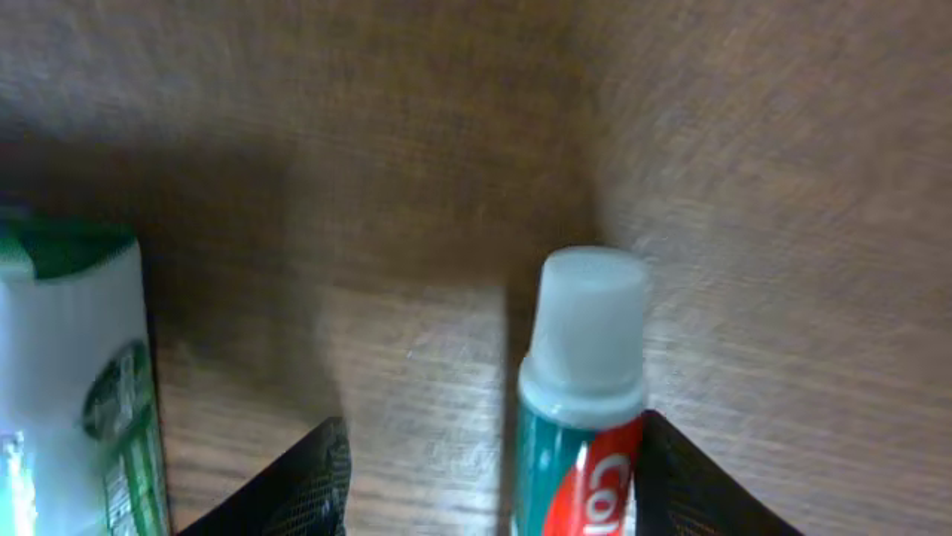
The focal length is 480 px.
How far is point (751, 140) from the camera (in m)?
0.084
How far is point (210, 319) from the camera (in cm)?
9.1
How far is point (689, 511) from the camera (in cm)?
6.7
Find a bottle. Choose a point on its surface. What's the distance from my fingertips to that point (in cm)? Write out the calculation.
Where the fingertips would meet: at (470, 444), depth ≈ 9.5 cm
Bottle: at (580, 372), depth ≈ 7.6 cm
Ahead = object depth - fingertip depth = 7.6 - 9.5 = -1.9 cm
Right of the fingertips ≈ 1.7 cm
Down from the fingertips ≈ -1.8 cm
Straight-line distance = √(ahead² + right² + down²) = √((-1.9)² + 1.7² + (-1.8)²) = 3.1 cm
